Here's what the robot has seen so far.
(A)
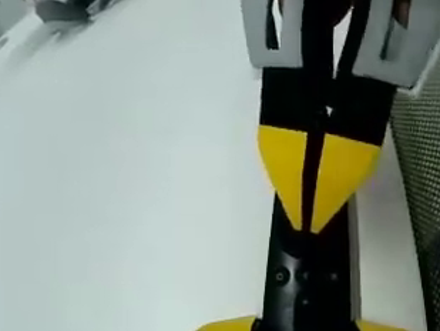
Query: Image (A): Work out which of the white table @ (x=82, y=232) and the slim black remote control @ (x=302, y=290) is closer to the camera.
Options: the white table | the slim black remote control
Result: the slim black remote control
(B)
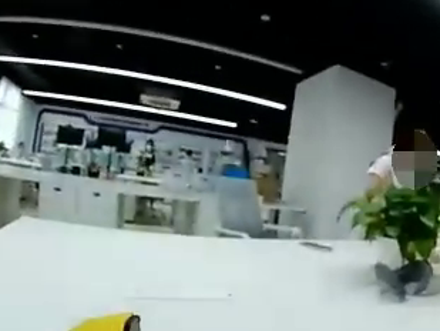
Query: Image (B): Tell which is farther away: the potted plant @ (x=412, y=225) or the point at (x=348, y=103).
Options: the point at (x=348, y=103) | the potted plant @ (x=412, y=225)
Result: the point at (x=348, y=103)
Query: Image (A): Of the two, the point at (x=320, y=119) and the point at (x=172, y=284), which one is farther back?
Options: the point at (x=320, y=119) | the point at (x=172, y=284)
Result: the point at (x=172, y=284)
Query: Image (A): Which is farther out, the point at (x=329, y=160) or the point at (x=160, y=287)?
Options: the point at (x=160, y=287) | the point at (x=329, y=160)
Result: the point at (x=160, y=287)
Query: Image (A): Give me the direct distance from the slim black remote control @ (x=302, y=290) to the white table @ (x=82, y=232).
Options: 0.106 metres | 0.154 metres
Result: 0.154 metres
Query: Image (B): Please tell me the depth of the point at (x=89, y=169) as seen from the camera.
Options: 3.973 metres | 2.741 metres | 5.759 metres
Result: 3.973 metres
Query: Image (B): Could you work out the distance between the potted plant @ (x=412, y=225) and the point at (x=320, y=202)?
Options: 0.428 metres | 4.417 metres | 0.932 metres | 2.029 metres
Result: 2.029 metres
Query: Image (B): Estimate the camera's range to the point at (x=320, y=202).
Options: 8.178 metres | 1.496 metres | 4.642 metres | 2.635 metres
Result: 2.635 metres
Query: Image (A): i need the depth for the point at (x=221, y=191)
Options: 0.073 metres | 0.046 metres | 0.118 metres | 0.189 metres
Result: 0.189 metres
